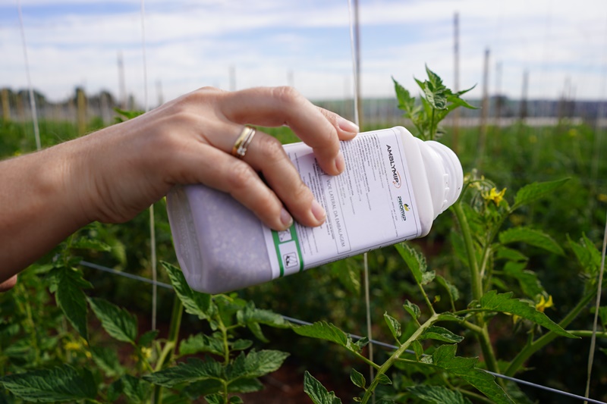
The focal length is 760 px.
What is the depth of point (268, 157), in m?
0.443
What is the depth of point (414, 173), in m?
0.524
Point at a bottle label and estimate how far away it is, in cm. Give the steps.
Position in the image: (350, 205)
Endpoints: (272, 273), (404, 156)
Apparent size = sqrt((404 - 272)**2 + (273 - 156)**2) = 176 px
True size ~ 11.7 cm
Distance = focal length * true size / apparent size = 760 * 11.7 / 176 = 50.5 cm
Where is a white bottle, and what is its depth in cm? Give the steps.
Position in the image: (349, 199)
Endpoints: (178, 256), (460, 167)
Apparent size = sqrt((460 - 178)**2 + (256 - 167)**2) = 296 px
True size ~ 19.3 cm
Distance = focal length * true size / apparent size = 760 * 19.3 / 296 = 49.6 cm
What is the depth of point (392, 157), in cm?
51.7
